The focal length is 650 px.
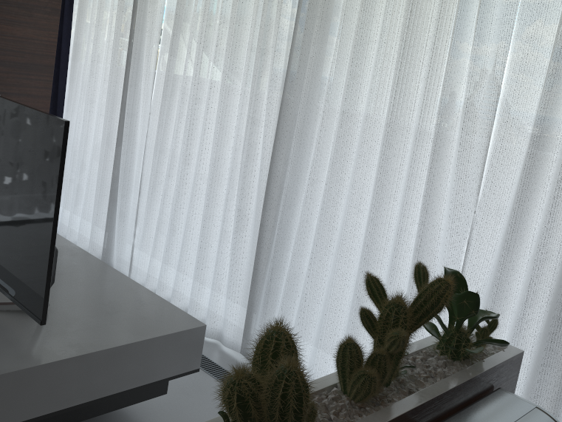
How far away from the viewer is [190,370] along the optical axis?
2.67 metres

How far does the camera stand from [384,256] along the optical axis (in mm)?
2895

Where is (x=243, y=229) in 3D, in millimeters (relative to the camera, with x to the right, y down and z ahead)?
(-200, 96, 3479)

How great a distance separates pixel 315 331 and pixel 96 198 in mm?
1971

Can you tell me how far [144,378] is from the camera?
2.50m

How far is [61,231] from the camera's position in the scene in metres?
4.78

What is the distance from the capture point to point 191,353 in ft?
8.69

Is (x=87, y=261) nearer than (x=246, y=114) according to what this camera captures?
Yes

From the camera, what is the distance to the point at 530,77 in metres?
2.39

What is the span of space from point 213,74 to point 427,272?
2434 mm

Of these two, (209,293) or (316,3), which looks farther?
(209,293)

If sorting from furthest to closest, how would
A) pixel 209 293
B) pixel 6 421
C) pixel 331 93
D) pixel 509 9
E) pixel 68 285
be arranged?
1. pixel 209 293
2. pixel 331 93
3. pixel 68 285
4. pixel 509 9
5. pixel 6 421

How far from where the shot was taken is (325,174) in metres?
3.10

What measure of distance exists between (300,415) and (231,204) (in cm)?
250

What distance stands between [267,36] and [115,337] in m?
1.68

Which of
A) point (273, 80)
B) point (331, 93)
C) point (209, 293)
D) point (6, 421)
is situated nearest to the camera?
point (6, 421)

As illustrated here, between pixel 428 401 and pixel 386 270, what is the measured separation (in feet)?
5.03

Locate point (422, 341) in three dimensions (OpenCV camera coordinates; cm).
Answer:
(35, 32, 166)

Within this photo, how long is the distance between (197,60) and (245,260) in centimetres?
114

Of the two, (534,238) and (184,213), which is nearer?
(534,238)

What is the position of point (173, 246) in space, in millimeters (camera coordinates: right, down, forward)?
(-637, 209, 3896)

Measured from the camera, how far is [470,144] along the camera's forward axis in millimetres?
2563

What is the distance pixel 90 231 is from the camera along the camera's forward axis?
4.57m
